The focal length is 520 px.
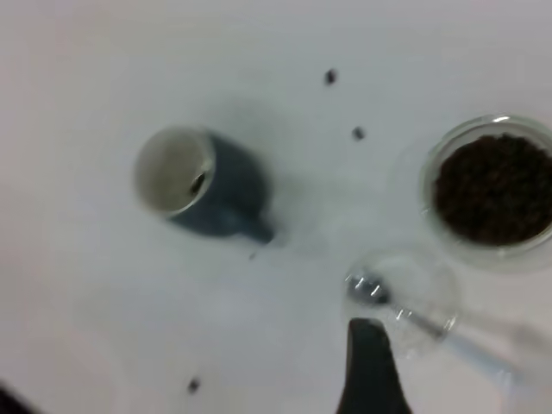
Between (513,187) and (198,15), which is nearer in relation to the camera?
(513,187)

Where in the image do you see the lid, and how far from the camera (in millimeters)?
(410, 297), 402 millimeters

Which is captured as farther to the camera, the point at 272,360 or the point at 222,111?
the point at 222,111

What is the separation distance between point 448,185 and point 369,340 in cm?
25.2

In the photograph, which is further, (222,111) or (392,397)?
(222,111)

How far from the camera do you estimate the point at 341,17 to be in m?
0.471

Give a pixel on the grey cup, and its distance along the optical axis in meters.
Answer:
[194,185], 0.425 meters

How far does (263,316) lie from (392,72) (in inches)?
9.22

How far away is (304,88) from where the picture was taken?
18.72 inches

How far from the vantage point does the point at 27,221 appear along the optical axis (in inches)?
24.12

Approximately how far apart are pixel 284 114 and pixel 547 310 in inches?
10.40

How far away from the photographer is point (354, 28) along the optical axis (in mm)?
463

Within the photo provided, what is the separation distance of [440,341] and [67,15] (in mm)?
568

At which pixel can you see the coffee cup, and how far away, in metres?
[233, 190], 0.413 metres

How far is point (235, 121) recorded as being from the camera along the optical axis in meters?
0.504

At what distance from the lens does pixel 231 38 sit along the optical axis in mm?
525

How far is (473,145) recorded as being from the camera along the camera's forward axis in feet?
1.096

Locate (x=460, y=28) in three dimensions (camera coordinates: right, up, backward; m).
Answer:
(0.149, 0.145, -0.418)

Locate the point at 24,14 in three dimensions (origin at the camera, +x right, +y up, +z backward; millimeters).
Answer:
(-323, 259, -693)

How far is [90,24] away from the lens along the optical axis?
629mm
